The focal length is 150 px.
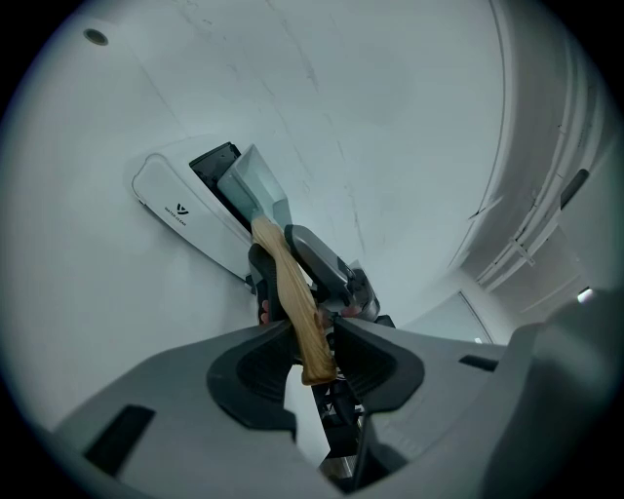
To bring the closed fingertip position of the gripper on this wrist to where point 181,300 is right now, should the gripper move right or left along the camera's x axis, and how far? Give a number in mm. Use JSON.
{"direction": "left", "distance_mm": 174}

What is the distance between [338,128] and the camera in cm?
30.3

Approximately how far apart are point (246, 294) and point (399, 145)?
566mm

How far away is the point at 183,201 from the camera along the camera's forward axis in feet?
0.424

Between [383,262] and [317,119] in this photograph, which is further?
[383,262]

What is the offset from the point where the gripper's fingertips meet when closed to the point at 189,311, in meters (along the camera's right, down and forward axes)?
(-0.167, 0.028, 0.039)

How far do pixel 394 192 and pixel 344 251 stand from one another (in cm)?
31.1

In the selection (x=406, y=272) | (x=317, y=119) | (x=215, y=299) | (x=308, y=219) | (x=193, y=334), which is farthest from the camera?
(x=406, y=272)

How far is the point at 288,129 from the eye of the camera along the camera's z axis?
286mm

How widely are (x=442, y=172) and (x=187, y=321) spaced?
0.822m

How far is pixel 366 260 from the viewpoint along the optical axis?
0.707 metres

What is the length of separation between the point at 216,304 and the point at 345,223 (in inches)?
18.28

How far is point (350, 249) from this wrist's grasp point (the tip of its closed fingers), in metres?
0.551

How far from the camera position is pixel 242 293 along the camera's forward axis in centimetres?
26.2

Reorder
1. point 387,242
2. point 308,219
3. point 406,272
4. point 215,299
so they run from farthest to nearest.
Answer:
1. point 406,272
2. point 387,242
3. point 308,219
4. point 215,299

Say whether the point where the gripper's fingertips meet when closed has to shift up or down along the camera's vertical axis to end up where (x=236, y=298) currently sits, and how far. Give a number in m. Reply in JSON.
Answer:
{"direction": "down", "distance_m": 0.038}

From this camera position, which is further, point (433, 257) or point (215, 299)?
point (433, 257)

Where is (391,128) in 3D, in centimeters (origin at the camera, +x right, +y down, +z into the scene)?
(21.8, -33.6, 31.3)

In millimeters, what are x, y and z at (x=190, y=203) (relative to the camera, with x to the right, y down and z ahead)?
(-139, -52, 135)

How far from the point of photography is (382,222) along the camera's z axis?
55.8cm

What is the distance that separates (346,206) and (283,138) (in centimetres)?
28.2

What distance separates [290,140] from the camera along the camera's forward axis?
12.06 inches

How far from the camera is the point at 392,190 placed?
1.509ft

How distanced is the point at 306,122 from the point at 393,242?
1.994ft

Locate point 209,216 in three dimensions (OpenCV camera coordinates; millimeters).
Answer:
(-127, -39, 156)

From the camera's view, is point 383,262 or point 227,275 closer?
point 227,275

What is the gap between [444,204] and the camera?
0.546 metres
